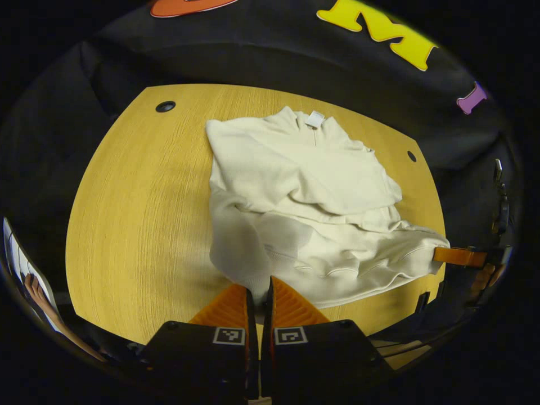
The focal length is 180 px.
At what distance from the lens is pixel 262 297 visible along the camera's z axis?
4.67 inches

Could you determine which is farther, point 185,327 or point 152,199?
point 152,199

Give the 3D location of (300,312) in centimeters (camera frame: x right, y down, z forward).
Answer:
(1.9, 7.5, 8.9)

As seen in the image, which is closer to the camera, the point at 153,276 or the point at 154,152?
the point at 153,276

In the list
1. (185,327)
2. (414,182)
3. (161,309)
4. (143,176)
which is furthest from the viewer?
(414,182)

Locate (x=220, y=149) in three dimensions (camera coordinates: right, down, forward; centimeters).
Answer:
(-8.0, -9.8, 27.5)

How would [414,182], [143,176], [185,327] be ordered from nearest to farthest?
[185,327] → [143,176] → [414,182]

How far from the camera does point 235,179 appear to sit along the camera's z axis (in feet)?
0.834

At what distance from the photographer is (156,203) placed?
0.244m

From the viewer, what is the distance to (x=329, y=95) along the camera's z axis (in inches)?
18.82

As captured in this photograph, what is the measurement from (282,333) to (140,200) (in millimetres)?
291

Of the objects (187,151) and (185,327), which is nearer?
(185,327)

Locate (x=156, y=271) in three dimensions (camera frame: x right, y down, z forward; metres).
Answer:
(-0.162, 0.113, 0.204)

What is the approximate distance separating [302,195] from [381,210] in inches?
6.85

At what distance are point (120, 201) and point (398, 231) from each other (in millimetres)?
515

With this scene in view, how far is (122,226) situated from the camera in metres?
0.217

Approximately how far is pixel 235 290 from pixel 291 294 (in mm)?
42

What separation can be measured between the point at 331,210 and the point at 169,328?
255 millimetres

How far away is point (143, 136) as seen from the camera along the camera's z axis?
291 mm

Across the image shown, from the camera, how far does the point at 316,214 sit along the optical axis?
0.874 feet

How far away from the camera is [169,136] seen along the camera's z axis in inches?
11.87

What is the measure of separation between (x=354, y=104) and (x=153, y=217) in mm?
669

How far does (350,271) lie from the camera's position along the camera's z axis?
0.707 ft
